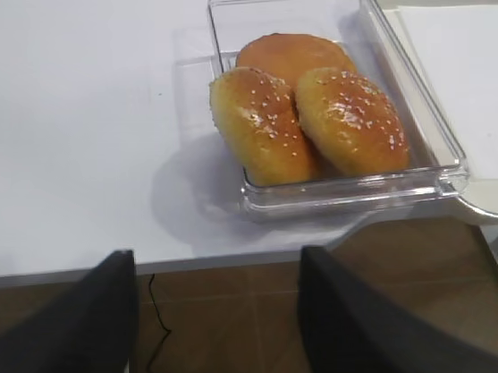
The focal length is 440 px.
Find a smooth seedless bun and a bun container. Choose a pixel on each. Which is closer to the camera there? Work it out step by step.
Smooth seedless bun: pixel (293, 55), depth ~ 33.0 cm
Bun container: pixel (346, 191), depth ~ 26.0 cm
Depths: 26.0 < 33.0
Answer: bun container
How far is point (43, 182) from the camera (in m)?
0.323
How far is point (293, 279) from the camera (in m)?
1.139
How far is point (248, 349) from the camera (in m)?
1.050
